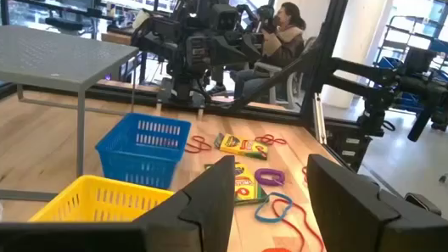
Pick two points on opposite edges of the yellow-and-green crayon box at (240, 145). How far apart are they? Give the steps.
Actual size ≈ 11.7 cm
Opposite edges: (215, 140), (268, 152)
Apparent size = √((268 − 215)² + (152 − 140)²) = 54 px
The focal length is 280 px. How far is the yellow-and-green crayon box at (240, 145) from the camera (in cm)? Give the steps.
Depth = focal length × actual size ÷ apparent size = 280 × 11.7 ÷ 54 = 60.7 cm
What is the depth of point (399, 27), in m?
4.222
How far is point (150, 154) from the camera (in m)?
0.493
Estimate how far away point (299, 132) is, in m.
0.772
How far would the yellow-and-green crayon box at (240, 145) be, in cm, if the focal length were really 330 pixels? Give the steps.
Depth = focal length × actual size ÷ apparent size = 330 × 11.7 ÷ 54 = 71.5 cm
